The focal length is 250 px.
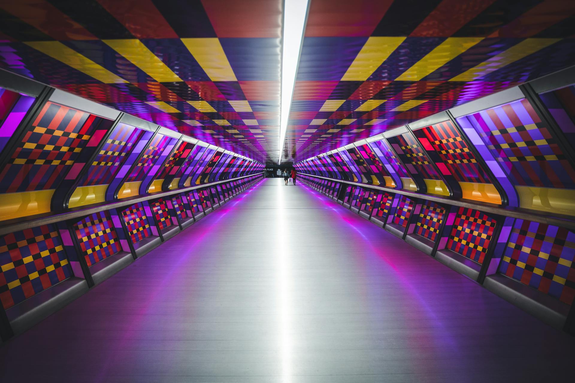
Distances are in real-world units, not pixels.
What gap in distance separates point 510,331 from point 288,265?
2951mm

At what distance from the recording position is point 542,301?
9.45 feet

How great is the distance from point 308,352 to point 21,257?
3613 millimetres

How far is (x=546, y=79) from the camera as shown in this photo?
241 cm

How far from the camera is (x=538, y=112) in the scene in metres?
2.58

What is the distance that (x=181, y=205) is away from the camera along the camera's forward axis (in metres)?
7.92

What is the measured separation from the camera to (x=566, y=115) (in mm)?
2447

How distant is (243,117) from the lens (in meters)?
5.03

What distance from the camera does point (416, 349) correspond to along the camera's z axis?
2361 millimetres

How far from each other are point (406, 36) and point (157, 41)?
79.0 inches

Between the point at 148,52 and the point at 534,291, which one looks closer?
the point at 148,52

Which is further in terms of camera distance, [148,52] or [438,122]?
[438,122]

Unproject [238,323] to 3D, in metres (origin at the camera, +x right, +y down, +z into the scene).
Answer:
(-0.54, 1.46, 2.77)

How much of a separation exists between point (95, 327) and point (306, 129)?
544cm

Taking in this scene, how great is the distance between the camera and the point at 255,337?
2537mm

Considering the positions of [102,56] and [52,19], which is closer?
[52,19]

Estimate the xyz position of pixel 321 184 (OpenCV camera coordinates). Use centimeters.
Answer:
(275, -54, 2003)

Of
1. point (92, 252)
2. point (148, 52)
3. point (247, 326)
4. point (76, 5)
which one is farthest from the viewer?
point (92, 252)

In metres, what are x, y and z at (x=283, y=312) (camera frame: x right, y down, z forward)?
(-0.05, 1.45, 2.98)

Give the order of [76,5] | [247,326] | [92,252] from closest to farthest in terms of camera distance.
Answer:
[76,5]
[247,326]
[92,252]

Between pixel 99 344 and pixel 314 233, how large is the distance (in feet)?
16.2

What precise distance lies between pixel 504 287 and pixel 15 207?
6353 mm

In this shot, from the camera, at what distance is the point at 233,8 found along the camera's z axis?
1.63 m
